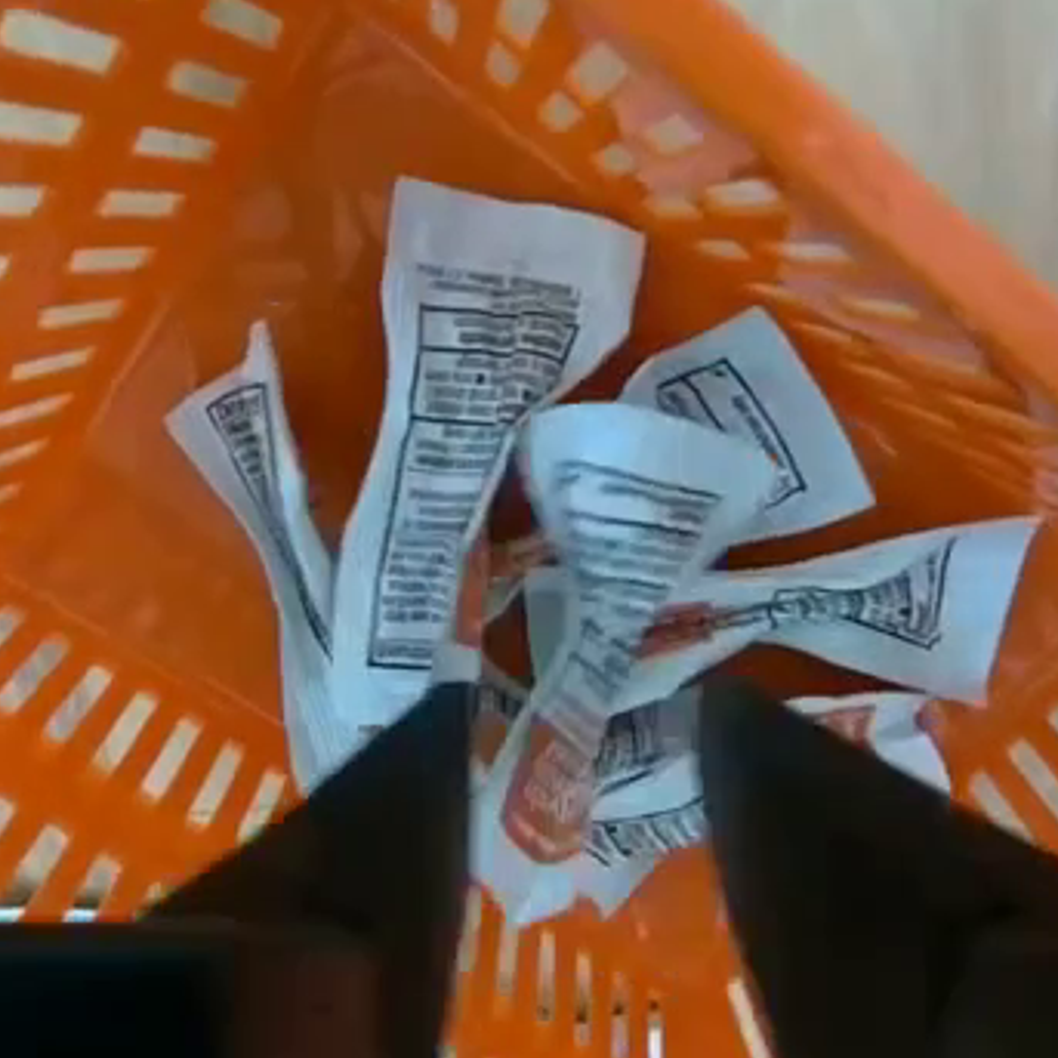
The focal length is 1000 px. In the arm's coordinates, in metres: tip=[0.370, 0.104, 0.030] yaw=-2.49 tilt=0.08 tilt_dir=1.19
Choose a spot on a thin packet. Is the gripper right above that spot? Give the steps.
Thin packet: at (581, 751)
Going straight down, the gripper lands at: (580, 687)
Offset right in the picture ≈ 0.000 m
Offset up in the picture ≈ -0.008 m
Picture right, in the arm's axes = (cos(yaw), sin(yaw)) = (cos(-2.49), sin(-2.49)) = (-0.795, -0.606)
Picture up, in the arm's axes = (-sin(yaw), cos(yaw)) = (0.606, -0.795)
Move = offset right × picture right + offset up × picture up = 0.000 × (-0.795, -0.606) + (-0.008) × (0.606, -0.795) = (-0.005, 0.006) m
New position = tip + move = (0.370, 0.104) + (-0.005, 0.006) = (0.365, 0.110) m
Distance to move = √((-0.005)² + 0.006²) = 0.008 m
Lined up (within 0.02 m)? 0.008 < 0.02, so yes
